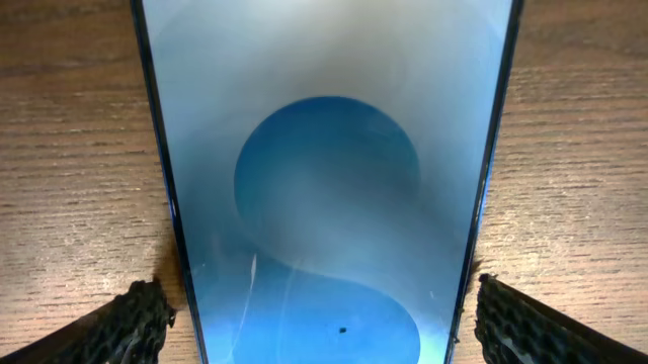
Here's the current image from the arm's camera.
[INFO] claw tip to the phone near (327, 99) distance (centimetres): 5.7
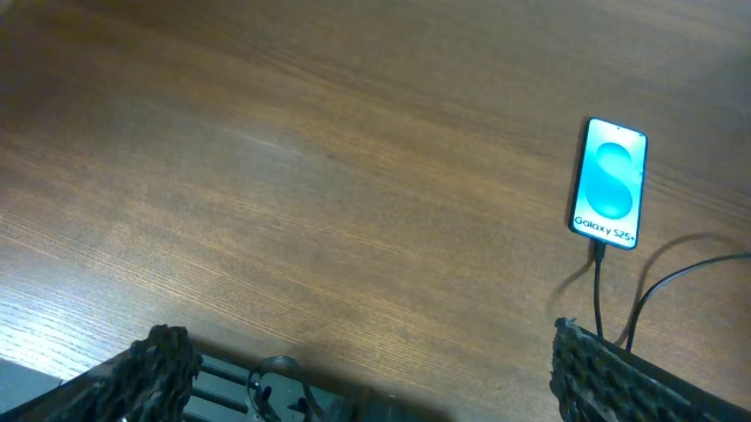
[INFO] claw tip to the phone distance (centimetres): 42.6
